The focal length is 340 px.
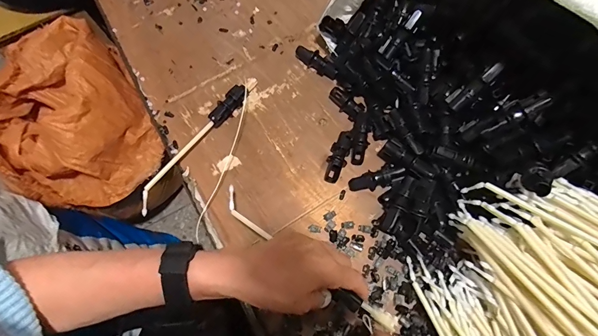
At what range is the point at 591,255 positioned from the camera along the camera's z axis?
312mm

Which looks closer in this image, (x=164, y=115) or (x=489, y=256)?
(x=489, y=256)

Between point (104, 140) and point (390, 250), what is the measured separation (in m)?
0.57

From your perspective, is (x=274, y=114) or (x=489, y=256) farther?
(x=274, y=114)

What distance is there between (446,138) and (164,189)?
2.372 feet

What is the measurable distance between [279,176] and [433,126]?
0.641 ft

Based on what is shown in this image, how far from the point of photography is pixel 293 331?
0.38 metres

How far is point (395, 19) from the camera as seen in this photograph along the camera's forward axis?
450 millimetres

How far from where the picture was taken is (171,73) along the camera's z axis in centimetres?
48.9

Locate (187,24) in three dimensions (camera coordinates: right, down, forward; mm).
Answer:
(-168, -216, 519)

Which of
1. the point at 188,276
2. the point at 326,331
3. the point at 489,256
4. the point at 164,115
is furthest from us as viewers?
the point at 164,115

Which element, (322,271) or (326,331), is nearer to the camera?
(322,271)

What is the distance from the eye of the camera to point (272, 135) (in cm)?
46.0

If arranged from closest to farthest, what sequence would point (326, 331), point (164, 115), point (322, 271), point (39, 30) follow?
point (322, 271)
point (326, 331)
point (164, 115)
point (39, 30)

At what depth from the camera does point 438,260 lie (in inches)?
15.79

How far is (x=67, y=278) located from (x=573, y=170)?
0.46 m

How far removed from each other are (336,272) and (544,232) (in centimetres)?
20.4

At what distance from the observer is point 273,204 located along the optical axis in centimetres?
43.0

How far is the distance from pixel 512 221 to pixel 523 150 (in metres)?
0.08

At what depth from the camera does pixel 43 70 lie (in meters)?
0.73

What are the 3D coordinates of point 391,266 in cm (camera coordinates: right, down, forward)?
(10.8, 11.5, 40.2)

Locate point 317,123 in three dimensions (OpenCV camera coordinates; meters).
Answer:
(0.025, -0.060, 0.468)

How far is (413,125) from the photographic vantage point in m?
0.41
